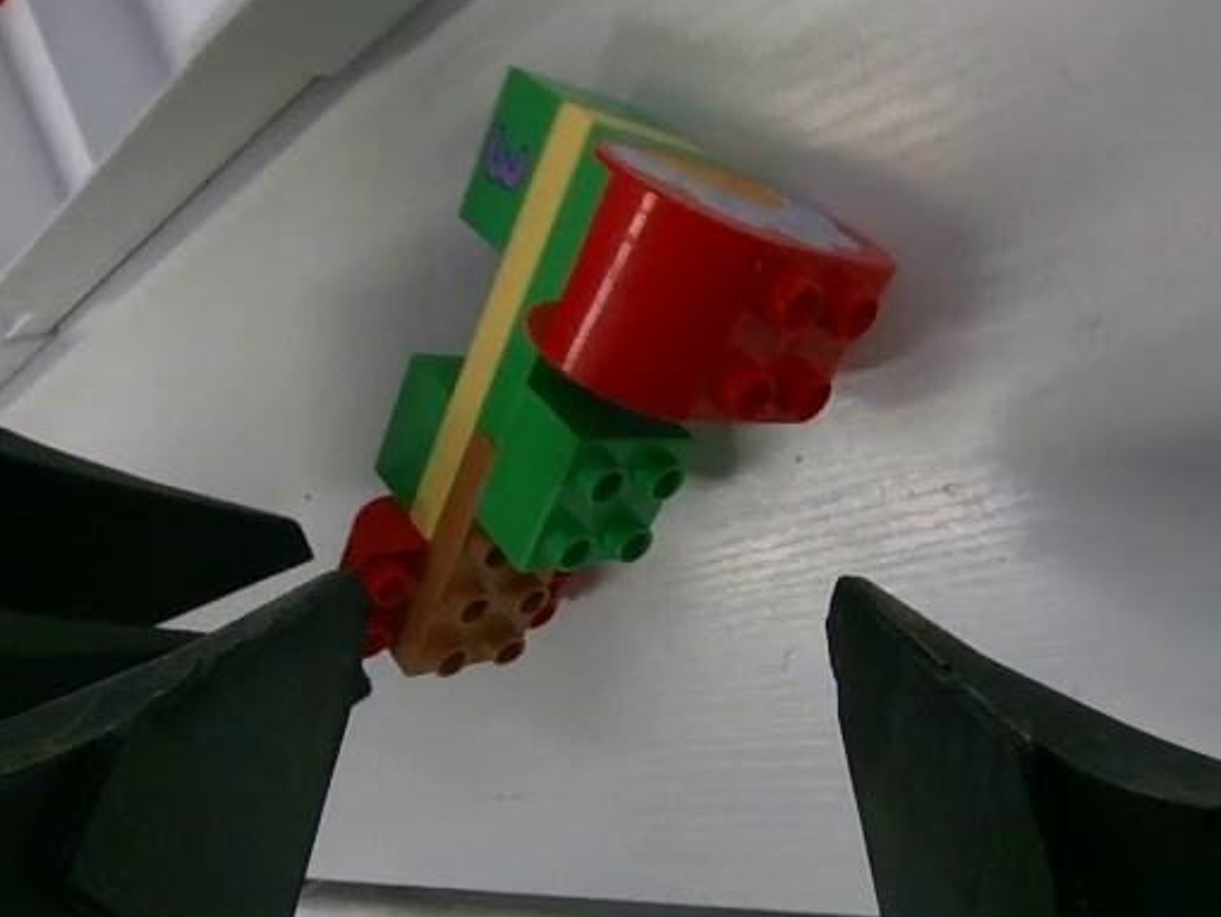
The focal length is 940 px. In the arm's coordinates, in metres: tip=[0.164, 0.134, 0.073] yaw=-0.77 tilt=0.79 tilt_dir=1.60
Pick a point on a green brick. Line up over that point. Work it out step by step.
Green brick: at (429, 379)
Spot straight below the gripper: (794, 477)
Offset right in the picture: about -0.070 m
Offset up in the picture: about 0.019 m
Picture right, in the arm's axes = (cos(yaw), sin(yaw)) = (cos(-0.77), sin(-0.77)) = (0.718, -0.696)
Picture up, in the arm's axes = (-sin(yaw), cos(yaw)) = (0.696, 0.718)
Move = offset right * picture right + offset up * picture up = -0.070 * (0.718, -0.696) + 0.019 * (0.696, 0.718) = (-0.037, 0.062) m
Goal = tip + move = (0.164, 0.134) + (-0.037, 0.062) = (0.127, 0.196) m
Distance to move = sqrt((-0.037)^2 + 0.062^2) = 0.072 m
Already lined up (within 0.02 m)? 0.072 >= 0.02, so no
